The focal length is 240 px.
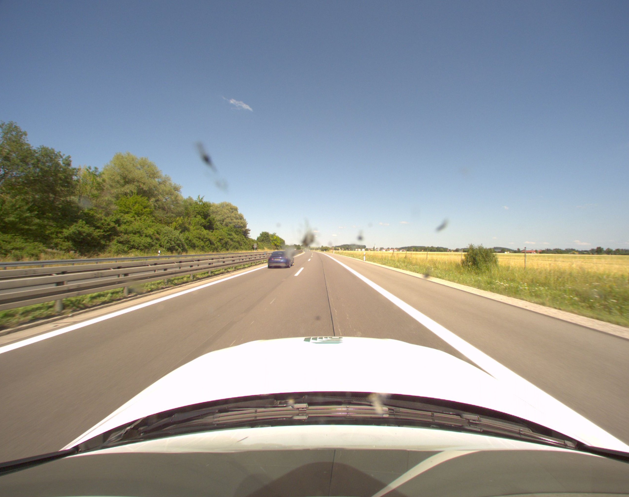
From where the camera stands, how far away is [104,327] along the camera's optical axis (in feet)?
16.2

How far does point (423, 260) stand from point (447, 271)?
6.67 meters

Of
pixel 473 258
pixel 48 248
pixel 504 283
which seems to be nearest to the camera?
pixel 504 283

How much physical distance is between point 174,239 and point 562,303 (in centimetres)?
4522

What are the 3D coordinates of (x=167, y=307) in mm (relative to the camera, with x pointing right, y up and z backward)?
(-3980, -1587, -6578)

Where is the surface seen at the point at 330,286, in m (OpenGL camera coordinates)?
(0.66, -1.51, -9.51)

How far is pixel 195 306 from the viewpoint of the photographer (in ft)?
21.7

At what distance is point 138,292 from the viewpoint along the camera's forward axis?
8442mm

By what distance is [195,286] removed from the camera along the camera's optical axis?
34.0 feet

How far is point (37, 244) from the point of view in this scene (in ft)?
68.0

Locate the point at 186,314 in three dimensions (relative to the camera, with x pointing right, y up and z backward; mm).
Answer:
(-3090, -1568, -5832)

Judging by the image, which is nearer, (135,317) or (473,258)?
(135,317)

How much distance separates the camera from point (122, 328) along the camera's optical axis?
4.91 metres

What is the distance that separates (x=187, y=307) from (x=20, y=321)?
303cm

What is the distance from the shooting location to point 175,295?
27.2 feet

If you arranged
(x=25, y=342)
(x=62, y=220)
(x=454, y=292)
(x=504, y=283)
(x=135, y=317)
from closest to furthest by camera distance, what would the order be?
(x=25, y=342), (x=135, y=317), (x=454, y=292), (x=504, y=283), (x=62, y=220)

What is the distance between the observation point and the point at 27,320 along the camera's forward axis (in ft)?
17.2

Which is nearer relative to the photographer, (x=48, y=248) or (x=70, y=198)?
(x=48, y=248)

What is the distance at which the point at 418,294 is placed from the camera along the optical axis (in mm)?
7545

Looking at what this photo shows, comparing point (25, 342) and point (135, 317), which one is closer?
point (25, 342)

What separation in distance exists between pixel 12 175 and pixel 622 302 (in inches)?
1466

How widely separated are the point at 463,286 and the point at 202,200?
63.1 metres

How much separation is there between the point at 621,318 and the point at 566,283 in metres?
3.95
